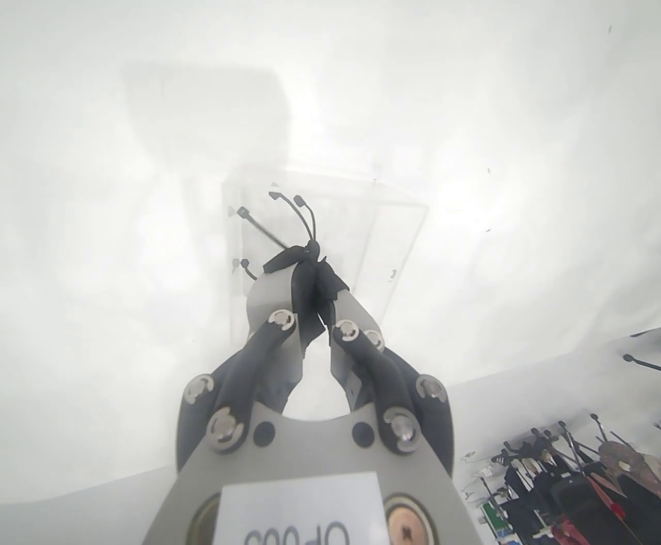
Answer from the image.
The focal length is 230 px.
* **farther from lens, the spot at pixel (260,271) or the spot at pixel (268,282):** the spot at pixel (260,271)
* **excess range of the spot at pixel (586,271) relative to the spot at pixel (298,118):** 105 millimetres
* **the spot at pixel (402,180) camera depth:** 144 millimetres
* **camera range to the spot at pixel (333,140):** 126 millimetres
